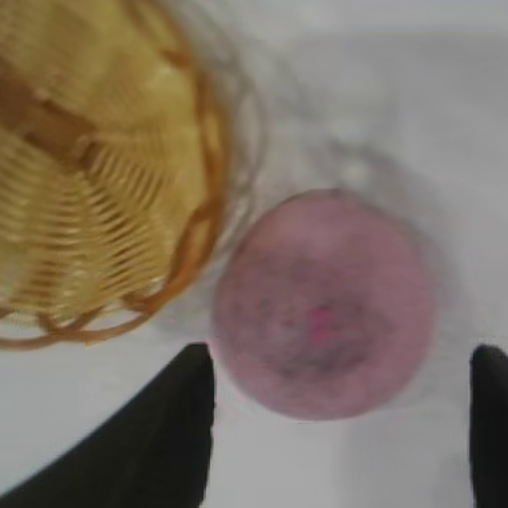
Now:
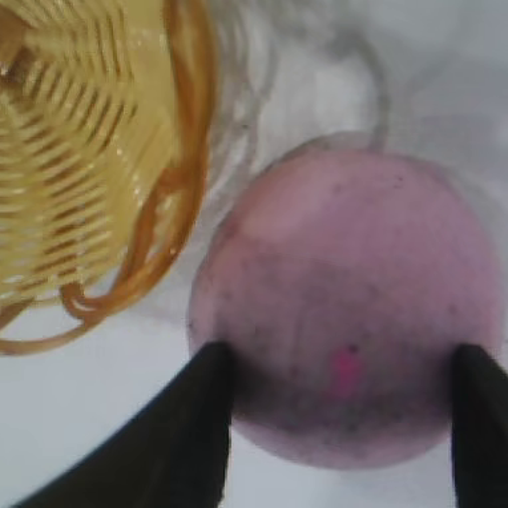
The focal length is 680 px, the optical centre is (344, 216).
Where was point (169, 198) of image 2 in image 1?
[199, 230]
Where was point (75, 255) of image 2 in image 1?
[130, 276]
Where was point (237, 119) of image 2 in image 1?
[240, 183]
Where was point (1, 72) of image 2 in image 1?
[76, 158]
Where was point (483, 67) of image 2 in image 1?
[405, 141]
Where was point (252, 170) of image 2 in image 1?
[251, 220]
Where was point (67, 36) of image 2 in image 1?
[124, 133]
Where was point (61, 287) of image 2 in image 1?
[122, 297]
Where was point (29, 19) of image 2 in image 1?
[98, 122]
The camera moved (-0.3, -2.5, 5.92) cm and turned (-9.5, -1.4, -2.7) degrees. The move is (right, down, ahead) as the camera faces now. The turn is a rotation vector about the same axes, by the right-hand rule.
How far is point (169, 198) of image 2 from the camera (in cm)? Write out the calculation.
Match in image 1: (199, 230)
Lens distortion: small
Corrected for the turn = (199, 230) rotated by (9.5, 1.4, 2.7) degrees = (217, 110)
Parallax in y = 110 - 198 = -88 px
Pixels from centre = 110 - 216 = -106 px
Depth = (focal length × move down - pixels from centre × move ahead) / parallax = (680 × (-2.5) - (-106) × 5.92) / (-88) = (-1700 - (-627.52)) / (-88) = -1072.48 / (-88) = 12.2 cm
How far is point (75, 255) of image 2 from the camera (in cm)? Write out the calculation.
Match in image 1: (130, 276)
Lens distortion: small
Corrected for the turn = (130, 276) rotated by (9.5, 1.4, 2.7) degrees = (148, 153)
Parallax in y = 153 - 255 = -102 px
Pixels from centre = 153 - 216 = -63 px
Depth = (focal length × move down - pixels from centre × move ahead) / parallax = (680 × (-2.5) - (-63) × 5.92) / (-102) = (-1700 - (-372.96)) / (-102) = -1327.04 / (-102) = 13.0 cm
